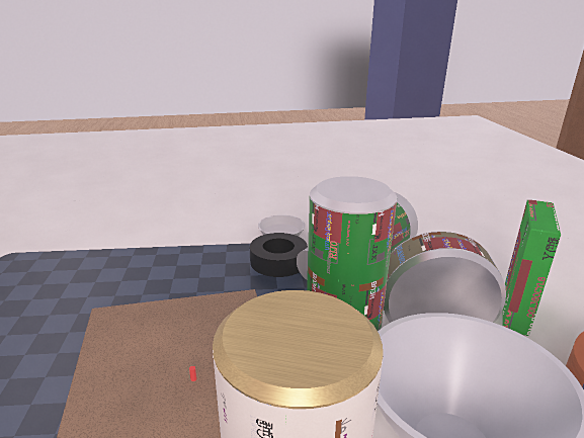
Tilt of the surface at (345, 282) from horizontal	90 degrees
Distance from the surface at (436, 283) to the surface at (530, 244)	0.076 meters
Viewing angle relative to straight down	65 degrees
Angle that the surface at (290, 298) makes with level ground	0 degrees
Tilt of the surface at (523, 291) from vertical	0 degrees
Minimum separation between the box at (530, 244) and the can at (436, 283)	0.015 meters
